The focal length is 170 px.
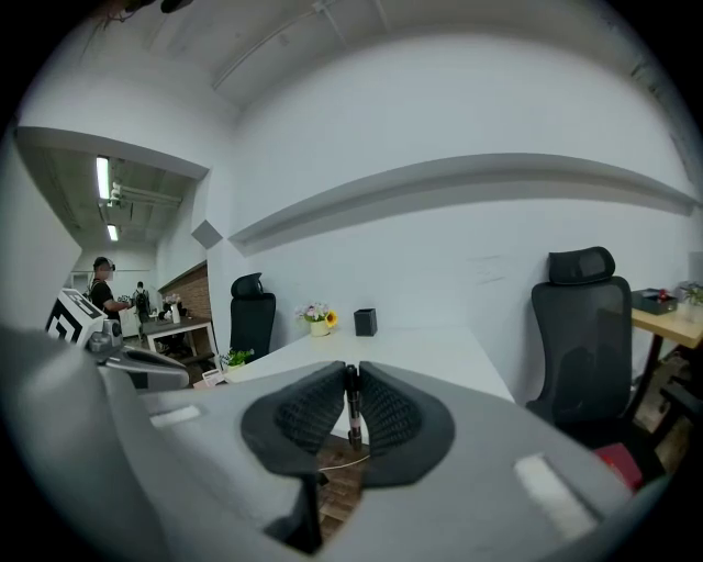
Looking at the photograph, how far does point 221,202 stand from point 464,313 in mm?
1784

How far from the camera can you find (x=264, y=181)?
36.65 inches

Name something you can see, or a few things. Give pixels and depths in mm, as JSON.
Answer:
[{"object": "pen", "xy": [354, 409], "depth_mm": 108}]

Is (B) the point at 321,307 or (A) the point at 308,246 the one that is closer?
(B) the point at 321,307

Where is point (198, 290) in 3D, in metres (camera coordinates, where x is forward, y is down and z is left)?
(1.778, 0.149, 2.110)

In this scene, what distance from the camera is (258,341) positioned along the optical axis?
0.910 m

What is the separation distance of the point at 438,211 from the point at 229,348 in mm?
1740

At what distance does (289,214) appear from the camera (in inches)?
37.10

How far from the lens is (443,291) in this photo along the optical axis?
70.7cm

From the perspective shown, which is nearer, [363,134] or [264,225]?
[363,134]

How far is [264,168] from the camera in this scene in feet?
3.080

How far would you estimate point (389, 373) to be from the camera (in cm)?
9.2

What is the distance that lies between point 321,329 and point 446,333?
1.952ft

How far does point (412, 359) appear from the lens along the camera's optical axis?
47.9 centimetres

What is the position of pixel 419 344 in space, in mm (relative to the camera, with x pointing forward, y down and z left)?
(580, 245, -249)

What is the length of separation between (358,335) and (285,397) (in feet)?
2.430

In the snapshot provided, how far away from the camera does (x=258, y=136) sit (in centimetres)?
99.3

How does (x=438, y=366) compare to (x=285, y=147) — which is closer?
(x=438, y=366)
